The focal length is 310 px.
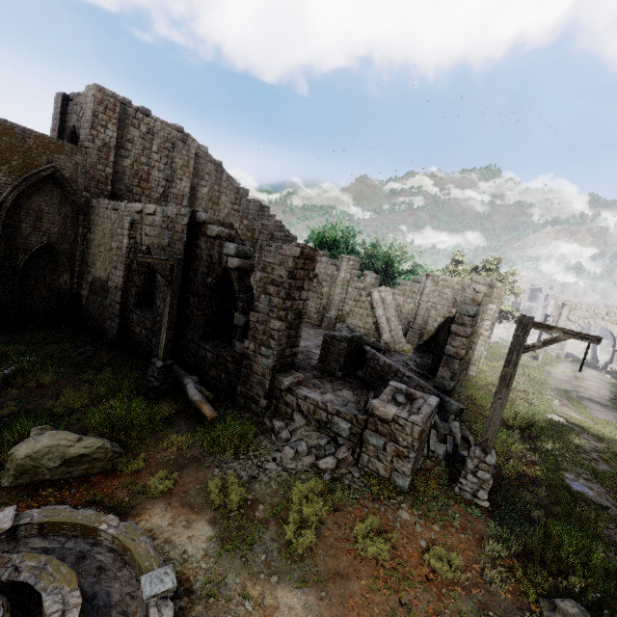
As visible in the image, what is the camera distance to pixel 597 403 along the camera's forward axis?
716 inches

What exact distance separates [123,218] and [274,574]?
1554 centimetres

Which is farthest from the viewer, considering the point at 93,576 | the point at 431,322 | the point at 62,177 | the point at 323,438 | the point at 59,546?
the point at 431,322

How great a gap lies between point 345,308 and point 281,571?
2021cm

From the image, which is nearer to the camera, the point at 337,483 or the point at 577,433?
the point at 337,483

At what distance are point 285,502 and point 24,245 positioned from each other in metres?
18.5

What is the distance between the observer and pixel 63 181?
53.7 feet

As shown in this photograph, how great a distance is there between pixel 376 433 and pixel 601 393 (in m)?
21.7

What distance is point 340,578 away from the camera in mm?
5215

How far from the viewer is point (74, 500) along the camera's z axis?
593cm

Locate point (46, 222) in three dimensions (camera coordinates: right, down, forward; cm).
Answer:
(-1392, -459, 1641)

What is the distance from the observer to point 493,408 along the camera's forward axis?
25.1 feet

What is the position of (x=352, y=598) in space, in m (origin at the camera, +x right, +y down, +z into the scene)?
(0.70, 4.65, 4.95)

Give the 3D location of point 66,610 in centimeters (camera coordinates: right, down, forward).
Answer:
(-284, 354, 361)

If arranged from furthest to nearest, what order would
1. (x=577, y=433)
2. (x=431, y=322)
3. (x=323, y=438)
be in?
(x=431, y=322) → (x=577, y=433) → (x=323, y=438)

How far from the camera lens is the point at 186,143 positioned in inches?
848

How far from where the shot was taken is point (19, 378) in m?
10.0

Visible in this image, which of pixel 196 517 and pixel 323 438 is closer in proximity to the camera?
pixel 196 517

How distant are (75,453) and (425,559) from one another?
23.9ft

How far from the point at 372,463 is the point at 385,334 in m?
14.9

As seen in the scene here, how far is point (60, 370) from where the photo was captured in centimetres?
1168

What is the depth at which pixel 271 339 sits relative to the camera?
32.3 ft

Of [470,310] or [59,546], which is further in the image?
[470,310]
